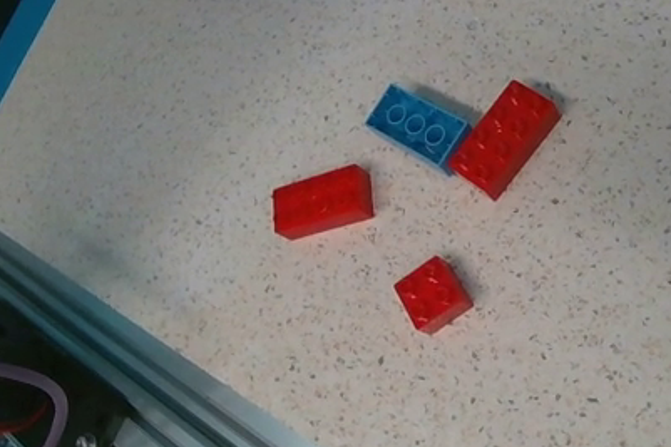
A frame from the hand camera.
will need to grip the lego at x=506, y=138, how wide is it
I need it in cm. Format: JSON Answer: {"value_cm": 3.5}
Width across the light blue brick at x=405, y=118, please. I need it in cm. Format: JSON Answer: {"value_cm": 3.2}
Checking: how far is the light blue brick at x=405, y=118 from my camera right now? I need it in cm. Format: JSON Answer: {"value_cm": 40.5}
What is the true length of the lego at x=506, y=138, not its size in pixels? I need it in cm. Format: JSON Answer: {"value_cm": 6.3}
